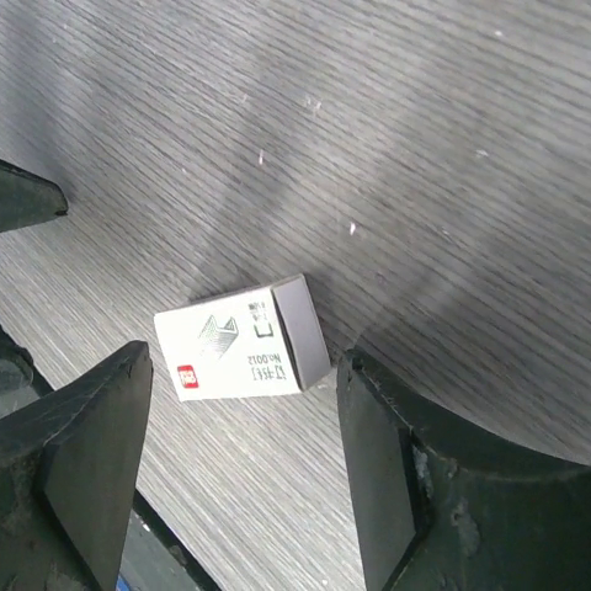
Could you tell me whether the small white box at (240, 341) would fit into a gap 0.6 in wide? no
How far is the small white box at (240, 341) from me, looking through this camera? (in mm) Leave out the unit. 155
